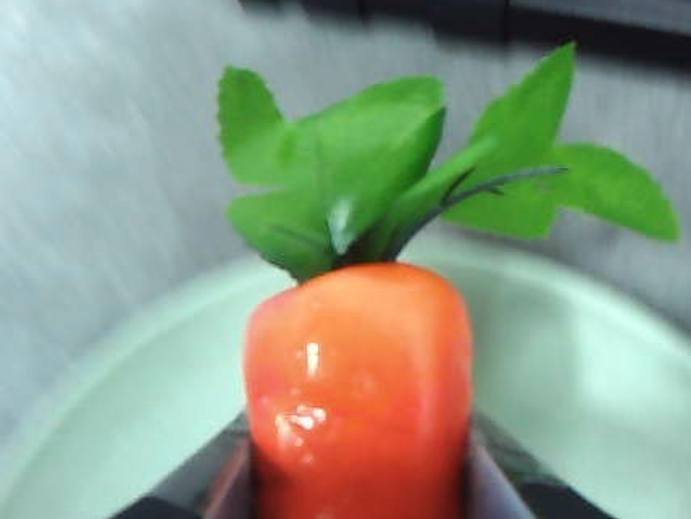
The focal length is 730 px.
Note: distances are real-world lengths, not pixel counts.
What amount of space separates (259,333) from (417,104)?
2.22 inches

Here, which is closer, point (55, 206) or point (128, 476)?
point (128, 476)

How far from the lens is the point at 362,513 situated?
105 millimetres

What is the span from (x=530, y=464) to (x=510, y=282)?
0.07 metres

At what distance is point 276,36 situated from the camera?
0.817 ft

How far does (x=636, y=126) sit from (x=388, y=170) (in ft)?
0.32

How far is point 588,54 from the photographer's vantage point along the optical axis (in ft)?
0.68

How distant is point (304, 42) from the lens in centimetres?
24.4

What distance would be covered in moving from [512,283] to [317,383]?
80 millimetres

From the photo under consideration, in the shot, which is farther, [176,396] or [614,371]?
[176,396]

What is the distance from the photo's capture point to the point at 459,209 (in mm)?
146

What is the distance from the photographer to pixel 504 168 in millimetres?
145

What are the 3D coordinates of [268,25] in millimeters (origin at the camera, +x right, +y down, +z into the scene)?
(-26, -80, 252)

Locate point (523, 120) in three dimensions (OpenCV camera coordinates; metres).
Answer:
(0.036, -0.028, 0.149)

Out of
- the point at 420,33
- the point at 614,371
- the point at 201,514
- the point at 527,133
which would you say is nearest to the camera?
the point at 201,514

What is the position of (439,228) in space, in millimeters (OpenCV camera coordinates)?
(25, -8, 191)

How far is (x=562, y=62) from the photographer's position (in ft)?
0.50

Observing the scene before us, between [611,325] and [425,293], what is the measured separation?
7.4 centimetres

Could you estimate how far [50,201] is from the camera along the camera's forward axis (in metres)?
0.25

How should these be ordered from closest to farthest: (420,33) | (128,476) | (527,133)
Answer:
(527,133), (128,476), (420,33)

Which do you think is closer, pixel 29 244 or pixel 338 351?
pixel 338 351

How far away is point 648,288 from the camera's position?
0.582ft

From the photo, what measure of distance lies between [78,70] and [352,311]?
0.20 m
